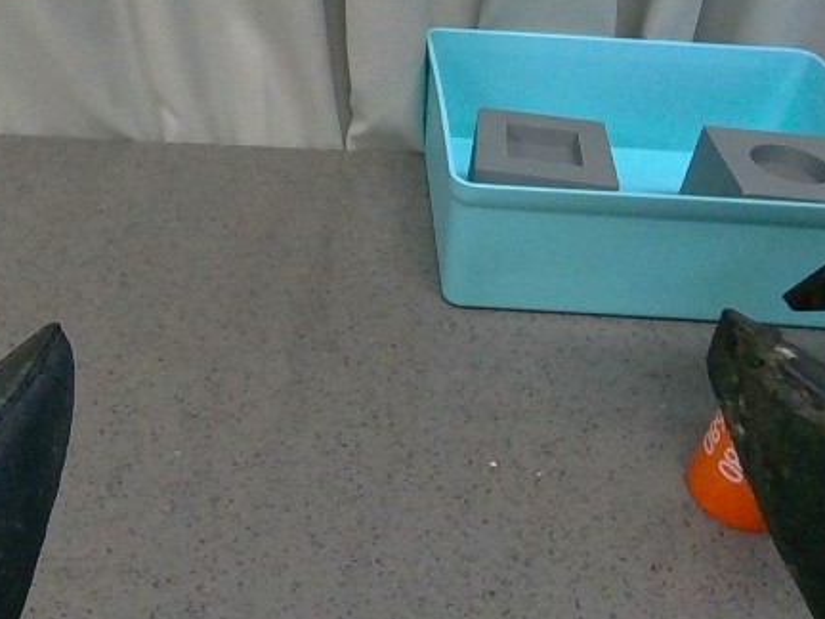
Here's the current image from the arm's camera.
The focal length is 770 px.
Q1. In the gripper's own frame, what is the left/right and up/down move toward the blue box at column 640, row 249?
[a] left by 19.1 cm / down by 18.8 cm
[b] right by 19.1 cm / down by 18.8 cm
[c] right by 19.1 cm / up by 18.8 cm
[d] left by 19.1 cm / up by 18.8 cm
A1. b

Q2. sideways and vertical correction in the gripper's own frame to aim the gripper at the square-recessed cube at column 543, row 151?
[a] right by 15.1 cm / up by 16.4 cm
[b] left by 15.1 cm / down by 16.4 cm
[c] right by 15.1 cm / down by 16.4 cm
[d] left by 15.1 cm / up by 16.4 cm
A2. c

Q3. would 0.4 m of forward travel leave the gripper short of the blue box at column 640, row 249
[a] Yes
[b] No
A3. b

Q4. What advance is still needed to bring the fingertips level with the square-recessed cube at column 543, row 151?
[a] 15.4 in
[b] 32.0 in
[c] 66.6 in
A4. a

